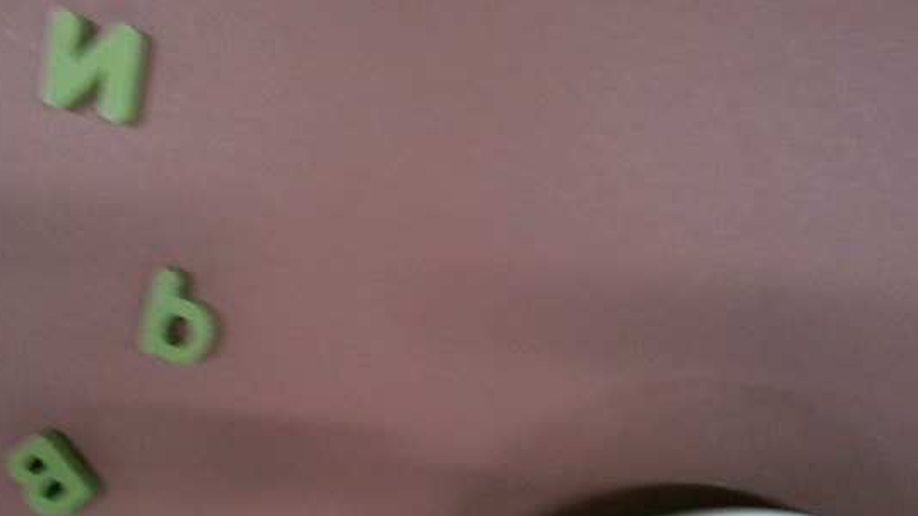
### Poking the green b-shaped letter at pixel x=47, y=463 so it moves toward the image's vertical centre line: right or left side?
A) right
B) left
B) left

### If the small green letter at pixel x=84, y=65 were knocked straight sideways toward the farther of the photo's left and right edges, which edge would it head for, left or right?
A) left
B) right
B) right

